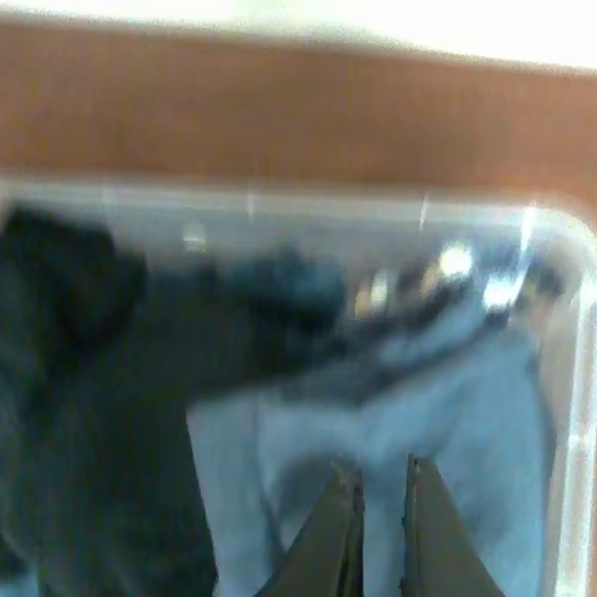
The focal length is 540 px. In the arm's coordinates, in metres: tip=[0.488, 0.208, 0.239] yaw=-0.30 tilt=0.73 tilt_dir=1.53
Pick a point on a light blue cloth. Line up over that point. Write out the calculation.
Light blue cloth: pixel (392, 422)
Going straight down, the gripper lands at: (452, 459)
Gap right in the image ≈ -0.015 m
Gap up in the image ≈ 0.017 m
Image right, in the arm's axes = (cos(yaw), sin(yaw)) = (cos(-0.30), sin(-0.30)) = (0.955, -0.296)
Image up, in the arm's axes = (-sin(yaw), cos(yaw)) = (0.296, 0.955)
Move = gap right * image right + gap up * image up = -0.015 * (0.955, -0.296) + 0.017 * (0.296, 0.955) = (-0.009, 0.021) m
Target = tip + move = (0.488, 0.208) + (-0.009, 0.021) = (0.479, 0.229) m
Length of the move = sqrt((-0.009)^2 + 0.021^2) = 0.023 m
Lined up before moving (within 0.02 m)? 0.023 >= 0.02, so no
